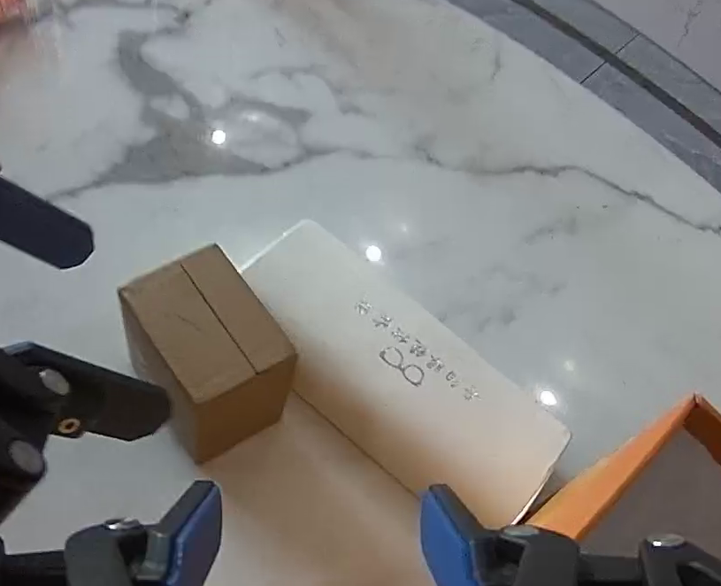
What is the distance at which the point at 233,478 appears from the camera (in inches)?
10.24

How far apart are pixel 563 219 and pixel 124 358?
10.34 inches

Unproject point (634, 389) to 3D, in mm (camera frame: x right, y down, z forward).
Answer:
(147, 49, 331)

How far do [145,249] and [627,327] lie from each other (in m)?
0.262

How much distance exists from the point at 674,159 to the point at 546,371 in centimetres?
24.8

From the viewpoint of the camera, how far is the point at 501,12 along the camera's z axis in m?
1.350

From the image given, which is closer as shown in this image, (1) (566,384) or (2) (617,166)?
(1) (566,384)

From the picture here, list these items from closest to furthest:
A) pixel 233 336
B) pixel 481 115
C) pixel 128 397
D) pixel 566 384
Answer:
pixel 128 397, pixel 233 336, pixel 566 384, pixel 481 115

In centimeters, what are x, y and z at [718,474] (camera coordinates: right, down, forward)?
(11.8, 5.7, 18.8)

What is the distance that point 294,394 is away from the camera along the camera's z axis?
0.942ft

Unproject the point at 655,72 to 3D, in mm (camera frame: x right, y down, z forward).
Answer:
(683, -518, 1374)

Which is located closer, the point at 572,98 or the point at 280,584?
the point at 280,584

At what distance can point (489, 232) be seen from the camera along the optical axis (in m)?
0.370

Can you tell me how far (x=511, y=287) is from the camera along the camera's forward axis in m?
0.350

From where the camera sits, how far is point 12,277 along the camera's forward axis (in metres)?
0.289

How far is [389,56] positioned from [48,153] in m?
0.241

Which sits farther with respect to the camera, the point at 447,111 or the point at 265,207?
the point at 447,111

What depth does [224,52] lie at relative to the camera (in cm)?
41.5

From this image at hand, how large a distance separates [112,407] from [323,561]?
0.133 meters

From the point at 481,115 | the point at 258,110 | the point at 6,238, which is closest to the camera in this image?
the point at 6,238

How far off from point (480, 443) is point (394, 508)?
1.80 inches

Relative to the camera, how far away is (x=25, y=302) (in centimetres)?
28.4

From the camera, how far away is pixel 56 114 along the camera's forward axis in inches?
13.99
